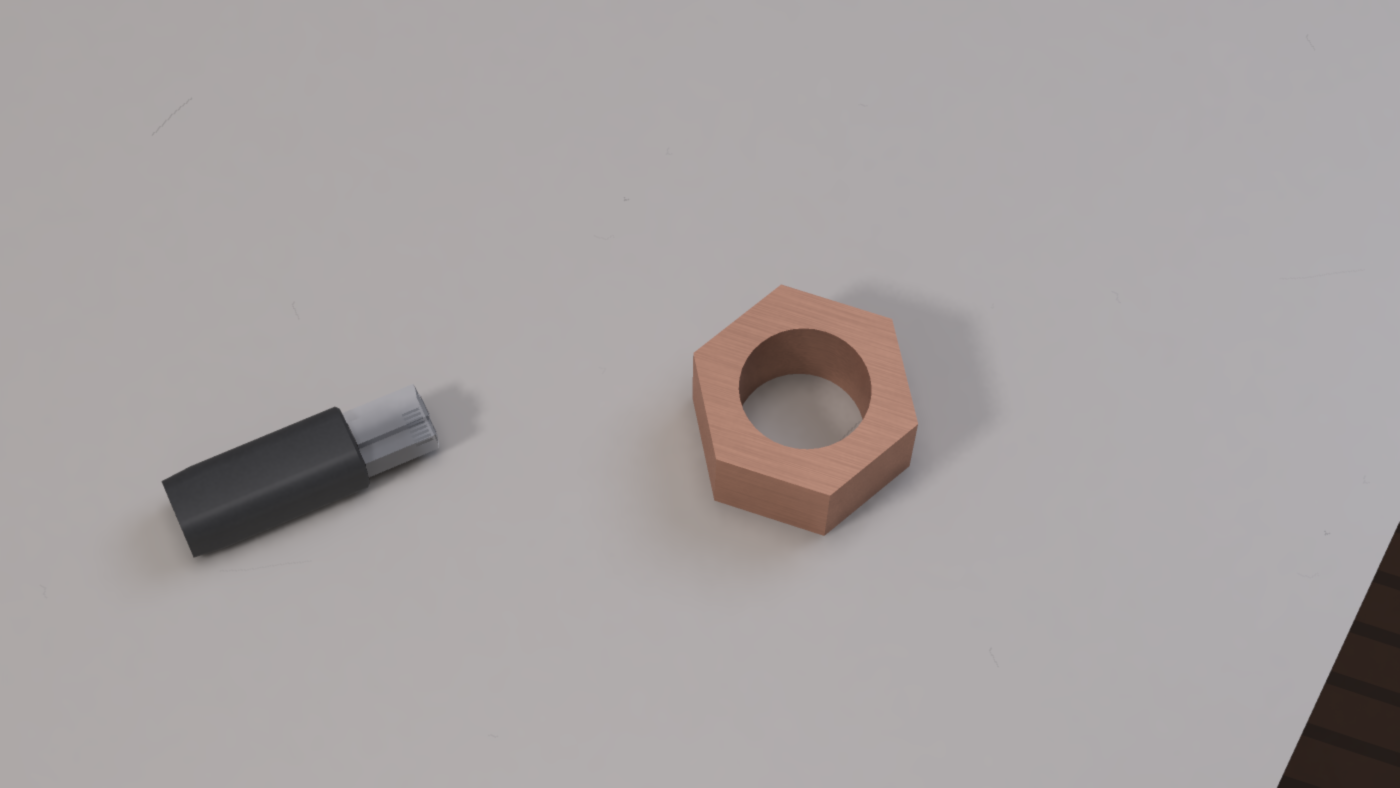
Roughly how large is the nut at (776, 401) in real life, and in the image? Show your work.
Physical size ≈ 4.3 cm
Endpoints: (693, 376), (913, 444)
Apparent size = √((913 − 693)² + (444 − 376)²) = 230 px
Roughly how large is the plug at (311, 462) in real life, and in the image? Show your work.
Physical size ≈ 5.1 cm
Endpoints: (177, 519), (429, 414)
Apparent size = √((429 − 177)² + (519 − 414)²) = 273 px
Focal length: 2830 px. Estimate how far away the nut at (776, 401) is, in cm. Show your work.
Distance from the camera = focal length × physical size / apparent size = 2830 × 4.3 / 230 = 52.9 cm
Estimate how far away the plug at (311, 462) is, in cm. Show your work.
Distance from the camera = focal length × physical size / apparent size = 2830 × 5.1 / 273 = 52.9 cm
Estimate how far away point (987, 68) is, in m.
0.585
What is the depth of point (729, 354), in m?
0.535
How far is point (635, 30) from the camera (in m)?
0.588
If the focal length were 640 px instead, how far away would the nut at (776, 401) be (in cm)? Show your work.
Distance from the camera = focal length × physical size / apparent size = 640 × 4.3 / 230 = 12.0 cm
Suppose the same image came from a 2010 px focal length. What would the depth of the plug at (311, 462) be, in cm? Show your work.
Distance from the camera = focal length × physical size / apparent size = 2010 × 5.1 / 273 = 37.5 cm
